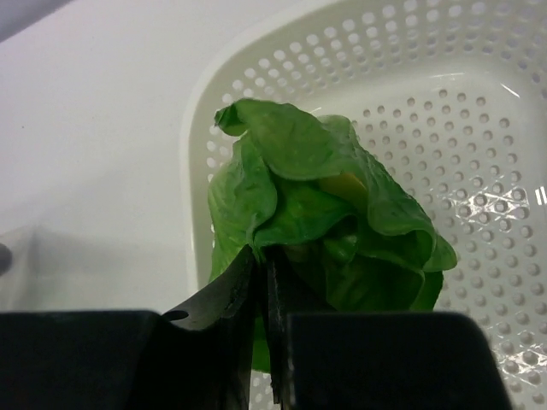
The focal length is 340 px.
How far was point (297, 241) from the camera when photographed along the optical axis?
0.393 feet

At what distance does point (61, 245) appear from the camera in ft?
1.348

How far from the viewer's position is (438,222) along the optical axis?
239 mm

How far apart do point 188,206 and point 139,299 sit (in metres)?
0.175

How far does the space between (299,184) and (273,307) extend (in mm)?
57

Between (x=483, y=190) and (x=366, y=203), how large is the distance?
5.79 inches

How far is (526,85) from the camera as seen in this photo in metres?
0.214

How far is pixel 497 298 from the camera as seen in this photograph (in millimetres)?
220

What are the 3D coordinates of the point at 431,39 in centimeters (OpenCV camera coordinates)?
(10.5, -11.3, 22.5)

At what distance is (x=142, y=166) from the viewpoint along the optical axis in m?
0.362

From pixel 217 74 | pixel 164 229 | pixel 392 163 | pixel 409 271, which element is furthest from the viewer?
pixel 164 229

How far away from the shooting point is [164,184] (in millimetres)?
347

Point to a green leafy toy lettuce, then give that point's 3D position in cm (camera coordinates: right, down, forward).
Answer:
(325, 213), at (1.8, 0.2, 12.5)

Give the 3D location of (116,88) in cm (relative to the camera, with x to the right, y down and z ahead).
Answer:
(-18.3, -13.8, 38.7)

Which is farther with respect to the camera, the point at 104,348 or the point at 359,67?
the point at 359,67

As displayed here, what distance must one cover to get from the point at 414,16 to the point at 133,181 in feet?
0.990

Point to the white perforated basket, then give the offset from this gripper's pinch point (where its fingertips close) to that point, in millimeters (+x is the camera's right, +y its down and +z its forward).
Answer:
[444, 112], offset (127, -88, 92)

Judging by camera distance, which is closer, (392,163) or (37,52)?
(392,163)

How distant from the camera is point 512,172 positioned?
0.730 feet
